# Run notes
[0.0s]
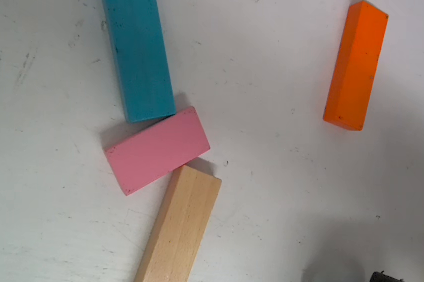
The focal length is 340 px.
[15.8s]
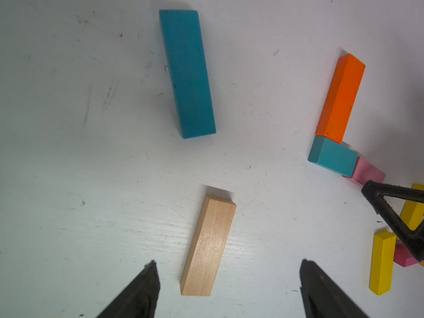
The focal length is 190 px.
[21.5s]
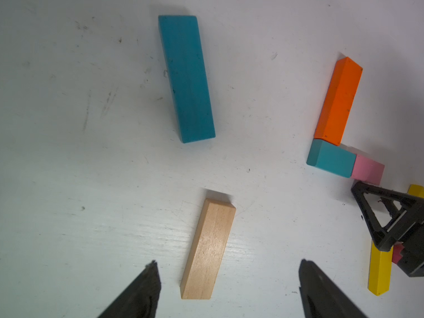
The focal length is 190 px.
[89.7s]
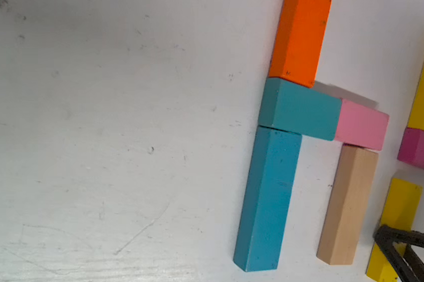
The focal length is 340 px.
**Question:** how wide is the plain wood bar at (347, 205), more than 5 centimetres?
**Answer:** Nope

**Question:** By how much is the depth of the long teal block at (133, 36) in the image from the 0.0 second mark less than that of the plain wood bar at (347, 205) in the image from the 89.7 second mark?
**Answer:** 7.2 centimetres

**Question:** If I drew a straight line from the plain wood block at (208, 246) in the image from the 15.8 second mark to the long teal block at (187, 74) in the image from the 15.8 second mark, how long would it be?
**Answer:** 14.0 centimetres

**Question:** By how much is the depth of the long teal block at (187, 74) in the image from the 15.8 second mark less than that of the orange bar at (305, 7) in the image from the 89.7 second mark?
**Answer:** 6.3 centimetres

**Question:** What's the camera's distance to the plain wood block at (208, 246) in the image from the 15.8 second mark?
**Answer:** 17.5 centimetres

